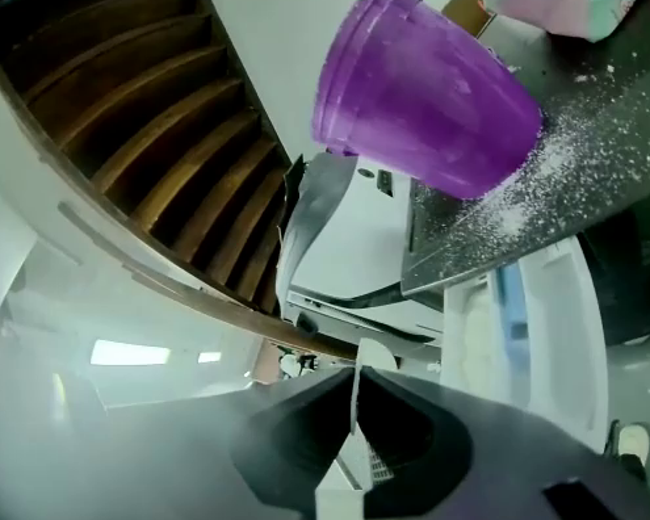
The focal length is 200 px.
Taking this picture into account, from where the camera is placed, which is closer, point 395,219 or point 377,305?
point 395,219

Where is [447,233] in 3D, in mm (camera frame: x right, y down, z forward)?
(138, -33, 198)

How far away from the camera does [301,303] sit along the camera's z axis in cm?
65.0

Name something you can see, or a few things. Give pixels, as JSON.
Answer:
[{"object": "purple cup", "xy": [422, 91]}]

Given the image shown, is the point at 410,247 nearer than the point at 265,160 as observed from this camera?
Yes

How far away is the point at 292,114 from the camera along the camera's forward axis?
1.341 meters

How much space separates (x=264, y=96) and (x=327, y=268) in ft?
4.875

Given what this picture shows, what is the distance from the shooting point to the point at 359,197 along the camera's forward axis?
0.505m

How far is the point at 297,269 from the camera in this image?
1.772 feet

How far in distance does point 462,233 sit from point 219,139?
1507 mm

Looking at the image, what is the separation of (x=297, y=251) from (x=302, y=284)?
0.107m

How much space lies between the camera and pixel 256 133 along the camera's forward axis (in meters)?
1.490

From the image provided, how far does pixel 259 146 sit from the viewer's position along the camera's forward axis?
1.521 meters

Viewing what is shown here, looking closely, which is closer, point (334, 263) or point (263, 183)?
point (334, 263)

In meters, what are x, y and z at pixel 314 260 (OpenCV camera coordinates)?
(-0.027, 0.001, 0.511)

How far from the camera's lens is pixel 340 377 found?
0.307 feet

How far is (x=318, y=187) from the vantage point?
0.513 metres

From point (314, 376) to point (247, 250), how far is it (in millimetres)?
1568
